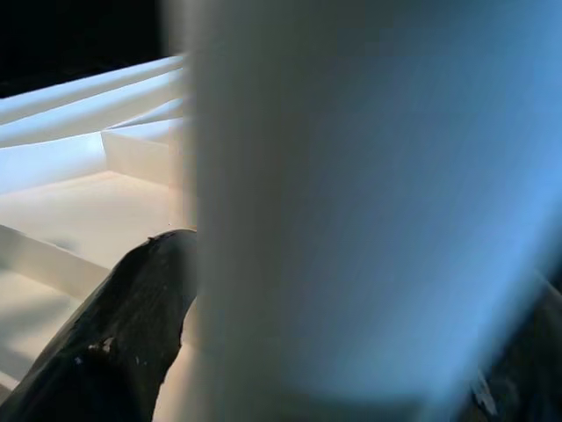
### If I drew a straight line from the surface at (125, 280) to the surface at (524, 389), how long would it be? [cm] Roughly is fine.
~8 cm

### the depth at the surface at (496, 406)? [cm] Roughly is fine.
~6 cm

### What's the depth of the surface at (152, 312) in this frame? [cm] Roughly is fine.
~7 cm

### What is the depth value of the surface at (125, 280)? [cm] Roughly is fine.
~7 cm

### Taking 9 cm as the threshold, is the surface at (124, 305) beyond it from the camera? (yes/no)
no

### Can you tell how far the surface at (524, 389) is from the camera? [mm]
~62 mm

